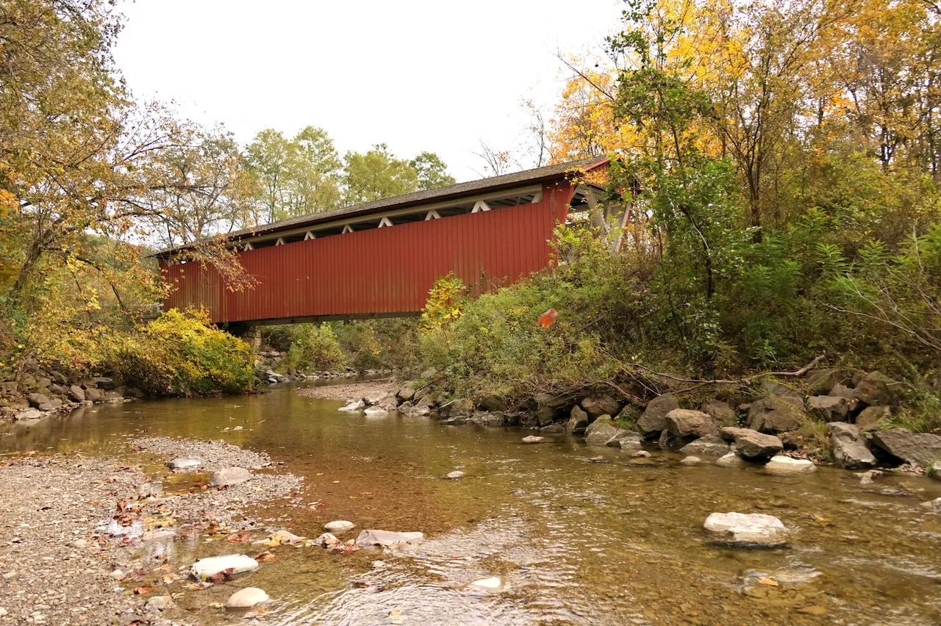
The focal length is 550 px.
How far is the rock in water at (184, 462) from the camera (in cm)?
614.5
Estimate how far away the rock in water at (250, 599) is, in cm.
263.3
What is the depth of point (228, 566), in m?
3.016
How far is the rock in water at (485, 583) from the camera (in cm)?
283.4
